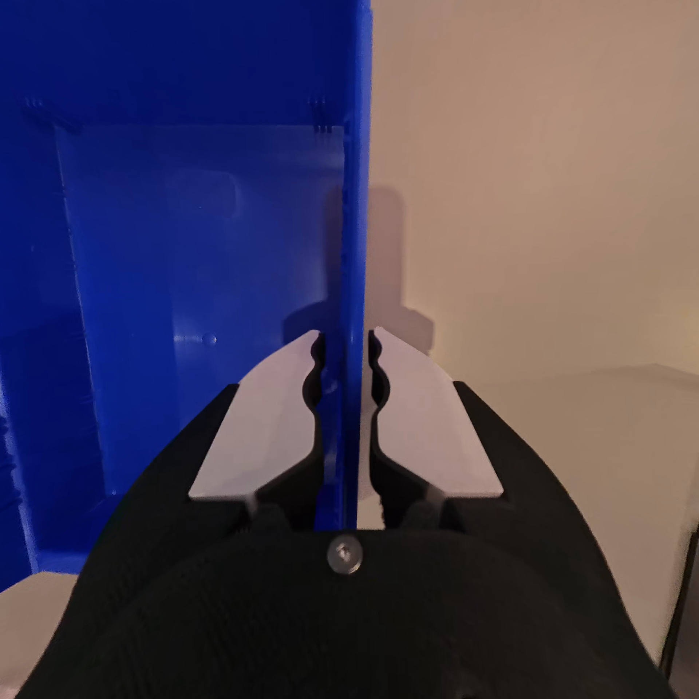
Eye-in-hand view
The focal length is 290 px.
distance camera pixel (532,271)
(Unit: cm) It's 18.3cm away.
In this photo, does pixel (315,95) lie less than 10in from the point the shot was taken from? yes
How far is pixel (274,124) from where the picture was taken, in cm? 17.4cm from the camera.
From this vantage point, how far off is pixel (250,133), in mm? It's roughly 176mm from the lens.
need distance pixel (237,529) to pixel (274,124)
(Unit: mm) Looks like 206mm.
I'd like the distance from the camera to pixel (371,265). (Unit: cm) Its depth is about 18.9cm.
